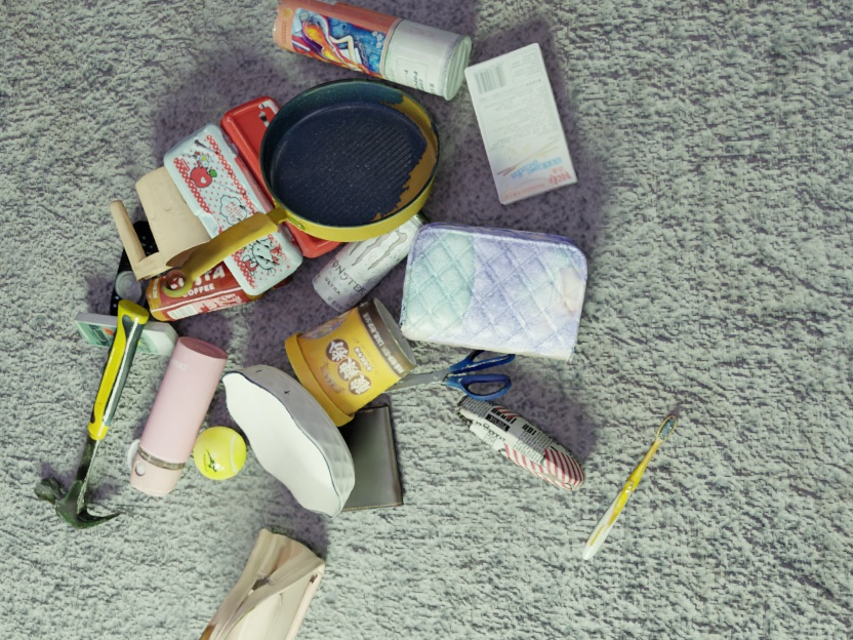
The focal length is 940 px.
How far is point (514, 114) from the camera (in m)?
1.017
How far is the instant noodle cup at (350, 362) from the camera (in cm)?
107.2
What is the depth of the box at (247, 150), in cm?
108.6
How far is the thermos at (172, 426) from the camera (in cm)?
117.7
